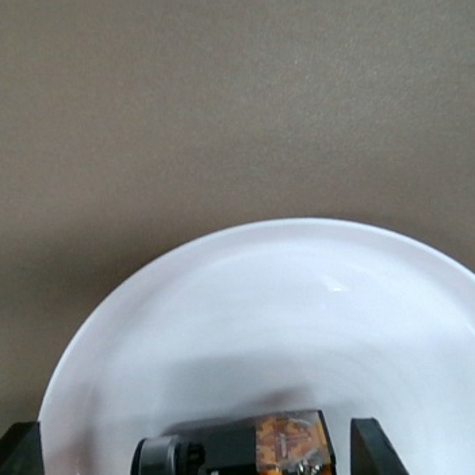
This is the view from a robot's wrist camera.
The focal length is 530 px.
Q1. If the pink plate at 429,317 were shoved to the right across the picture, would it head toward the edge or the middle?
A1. the edge

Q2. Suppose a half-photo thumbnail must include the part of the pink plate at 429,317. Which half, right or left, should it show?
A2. right

